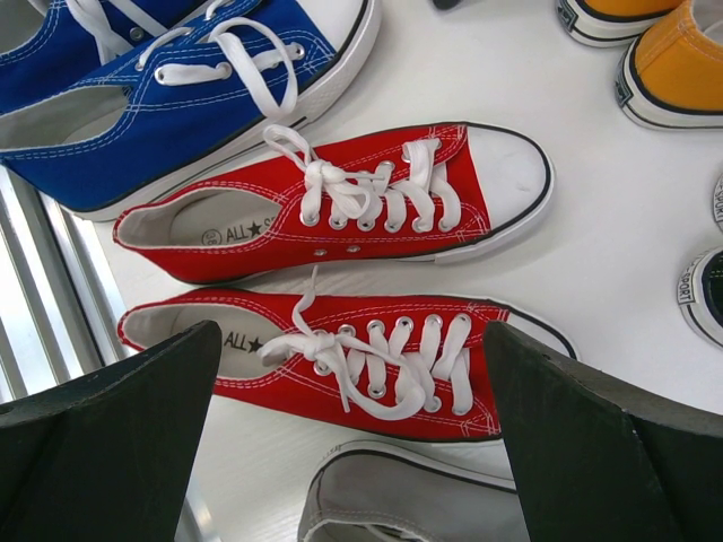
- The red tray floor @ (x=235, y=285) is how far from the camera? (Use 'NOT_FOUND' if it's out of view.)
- NOT_FOUND
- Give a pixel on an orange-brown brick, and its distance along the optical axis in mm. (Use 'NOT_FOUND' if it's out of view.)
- NOT_FOUND
